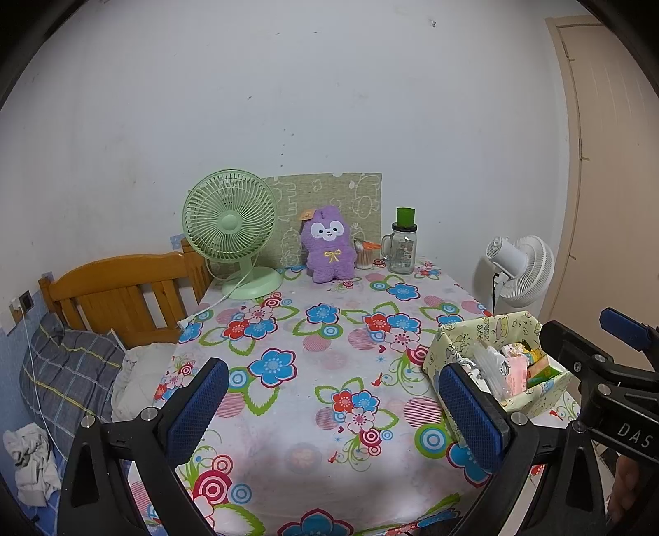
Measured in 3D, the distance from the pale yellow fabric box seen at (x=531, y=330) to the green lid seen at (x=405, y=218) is 45.0 cm.
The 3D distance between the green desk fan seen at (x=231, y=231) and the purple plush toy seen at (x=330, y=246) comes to 27.6 cm.
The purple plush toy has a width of 13.6 cm.
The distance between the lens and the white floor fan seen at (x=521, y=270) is 74.5 cm.
